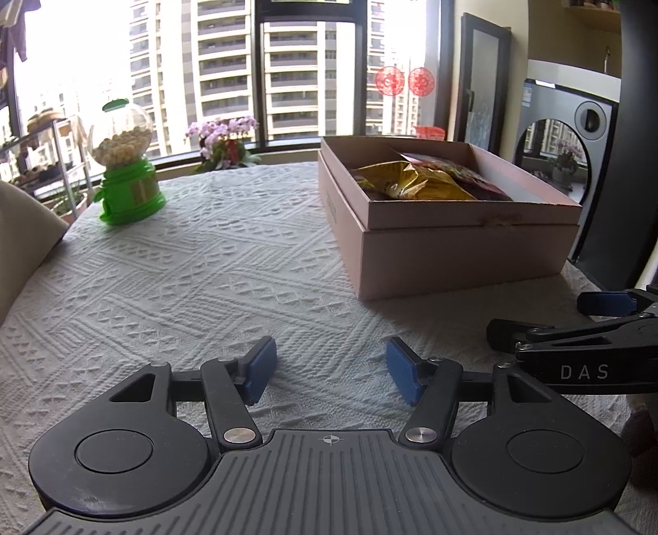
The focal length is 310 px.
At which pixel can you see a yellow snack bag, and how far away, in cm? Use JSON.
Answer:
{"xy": [411, 184], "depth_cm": 23.0}

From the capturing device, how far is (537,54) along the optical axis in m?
1.082

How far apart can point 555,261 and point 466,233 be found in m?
0.115

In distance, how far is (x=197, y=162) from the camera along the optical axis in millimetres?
1783

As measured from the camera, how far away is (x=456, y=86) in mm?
1794

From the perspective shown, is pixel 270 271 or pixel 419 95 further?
pixel 419 95

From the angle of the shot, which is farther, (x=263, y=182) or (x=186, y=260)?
(x=263, y=182)

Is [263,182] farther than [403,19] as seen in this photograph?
No

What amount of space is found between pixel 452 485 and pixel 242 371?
0.239ft

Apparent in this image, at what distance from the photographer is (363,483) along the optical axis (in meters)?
0.047

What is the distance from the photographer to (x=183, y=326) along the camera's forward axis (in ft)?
0.580

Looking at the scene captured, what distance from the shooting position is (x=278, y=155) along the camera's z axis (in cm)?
191.0

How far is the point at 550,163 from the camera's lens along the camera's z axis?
2112mm

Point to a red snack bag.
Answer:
(464, 173)

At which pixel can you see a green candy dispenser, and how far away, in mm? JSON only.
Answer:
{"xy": [127, 164], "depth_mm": 285}

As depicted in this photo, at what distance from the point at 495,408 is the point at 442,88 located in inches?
96.16

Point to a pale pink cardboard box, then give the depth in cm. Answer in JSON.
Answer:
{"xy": [452, 251], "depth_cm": 18.8}

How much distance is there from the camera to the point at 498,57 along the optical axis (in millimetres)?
1248

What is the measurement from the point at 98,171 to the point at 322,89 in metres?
1.713

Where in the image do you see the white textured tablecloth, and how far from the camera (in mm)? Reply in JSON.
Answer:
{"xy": [184, 288], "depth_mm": 209}

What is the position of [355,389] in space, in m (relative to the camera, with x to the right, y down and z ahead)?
(0.013, 0.059, 0.146)

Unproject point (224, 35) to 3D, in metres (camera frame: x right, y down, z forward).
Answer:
(-0.691, -1.545, 1.488)
